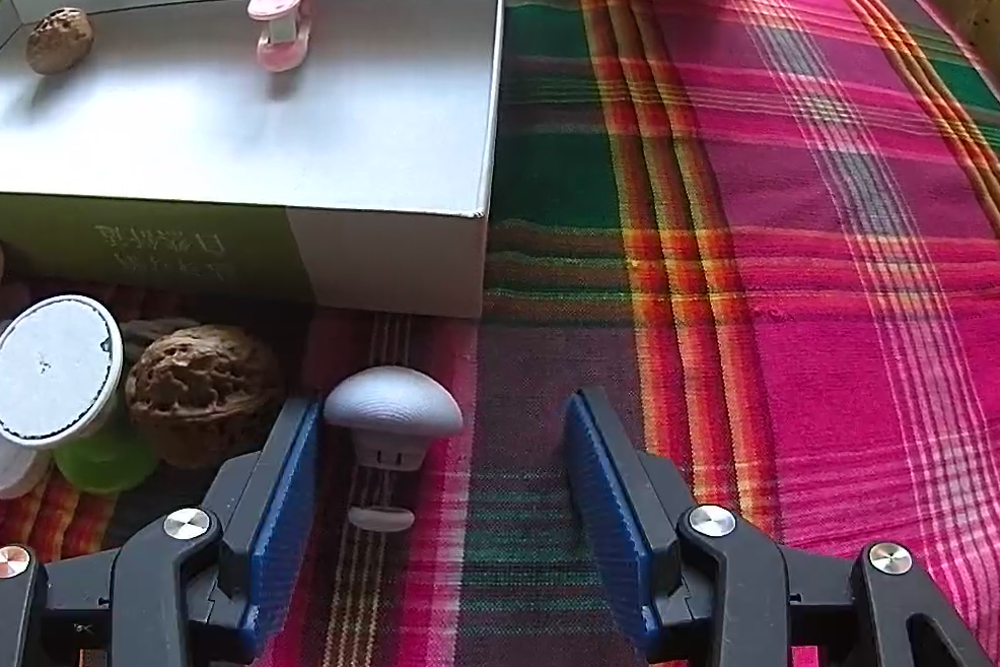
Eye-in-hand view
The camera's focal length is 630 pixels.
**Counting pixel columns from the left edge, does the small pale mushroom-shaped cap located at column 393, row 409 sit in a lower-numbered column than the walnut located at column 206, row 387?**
no

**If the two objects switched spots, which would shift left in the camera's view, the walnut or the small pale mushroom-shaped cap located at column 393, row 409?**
the small pale mushroom-shaped cap

